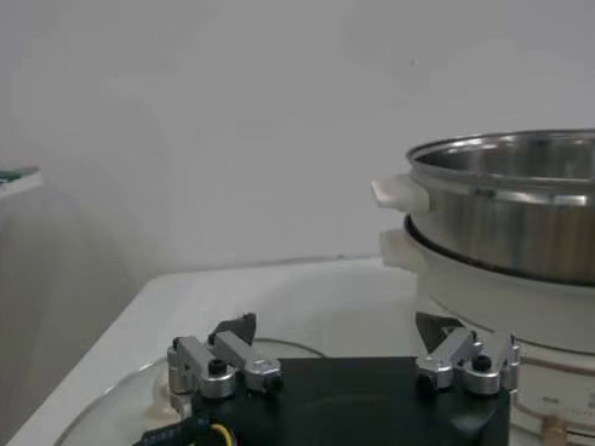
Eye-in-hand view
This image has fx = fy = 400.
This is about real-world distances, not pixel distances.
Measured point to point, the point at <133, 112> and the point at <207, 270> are 0.307 m apart.
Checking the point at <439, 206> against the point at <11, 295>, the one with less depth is the point at <439, 206>.
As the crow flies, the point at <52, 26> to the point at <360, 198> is 0.572 m.
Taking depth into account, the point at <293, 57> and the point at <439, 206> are 0.421 m apart.
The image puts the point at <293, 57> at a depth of 0.645 m.
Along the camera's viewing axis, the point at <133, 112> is 0.686 m out.
